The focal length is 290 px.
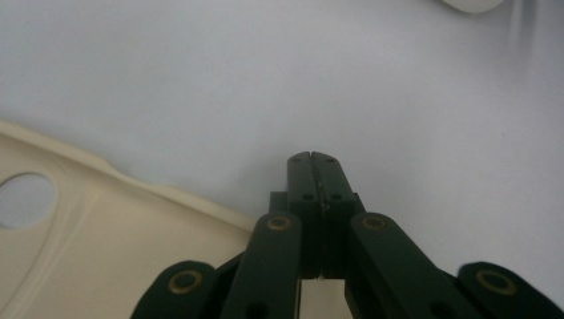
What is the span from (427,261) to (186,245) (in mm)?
63

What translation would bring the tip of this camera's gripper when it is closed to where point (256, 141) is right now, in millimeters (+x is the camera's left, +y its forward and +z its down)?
(20, 2, -15)

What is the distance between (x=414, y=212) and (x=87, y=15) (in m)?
0.158

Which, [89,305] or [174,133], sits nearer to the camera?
[89,305]

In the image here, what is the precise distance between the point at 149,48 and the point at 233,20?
39 millimetres

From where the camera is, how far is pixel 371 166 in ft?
0.404

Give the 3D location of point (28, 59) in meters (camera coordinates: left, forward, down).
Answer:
(0.095, 0.107, -0.038)

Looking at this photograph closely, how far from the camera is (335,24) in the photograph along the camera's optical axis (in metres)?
0.144

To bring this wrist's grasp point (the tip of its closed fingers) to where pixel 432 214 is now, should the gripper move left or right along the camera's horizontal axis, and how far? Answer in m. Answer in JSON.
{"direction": "right", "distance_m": 0.054}

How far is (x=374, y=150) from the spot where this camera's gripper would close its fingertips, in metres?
0.035

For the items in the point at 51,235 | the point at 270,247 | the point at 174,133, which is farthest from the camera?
the point at 174,133

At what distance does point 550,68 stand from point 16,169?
25.6cm

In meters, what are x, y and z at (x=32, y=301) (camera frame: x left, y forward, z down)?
(0.063, 0.073, 0.036)

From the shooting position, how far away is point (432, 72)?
14.8 centimetres

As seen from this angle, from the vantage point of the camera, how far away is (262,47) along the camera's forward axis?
0.131 m

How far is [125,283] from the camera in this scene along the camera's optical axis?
0.251ft

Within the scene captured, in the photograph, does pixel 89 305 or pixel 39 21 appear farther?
pixel 39 21

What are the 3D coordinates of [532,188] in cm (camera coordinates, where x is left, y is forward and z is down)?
(-12.0, 13.8, 1.4)

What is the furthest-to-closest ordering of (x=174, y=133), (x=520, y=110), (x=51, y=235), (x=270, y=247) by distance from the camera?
(x=520, y=110), (x=174, y=133), (x=51, y=235), (x=270, y=247)

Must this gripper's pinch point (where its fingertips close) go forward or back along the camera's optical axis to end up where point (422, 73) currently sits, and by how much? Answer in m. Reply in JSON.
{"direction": "forward", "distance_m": 0.032}

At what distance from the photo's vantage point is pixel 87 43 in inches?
4.47

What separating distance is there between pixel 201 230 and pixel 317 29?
0.355ft

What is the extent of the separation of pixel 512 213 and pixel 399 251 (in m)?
0.108

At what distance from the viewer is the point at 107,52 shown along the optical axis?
114 millimetres

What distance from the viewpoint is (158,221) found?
84mm

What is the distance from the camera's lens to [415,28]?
15.5 centimetres

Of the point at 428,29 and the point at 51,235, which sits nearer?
the point at 51,235
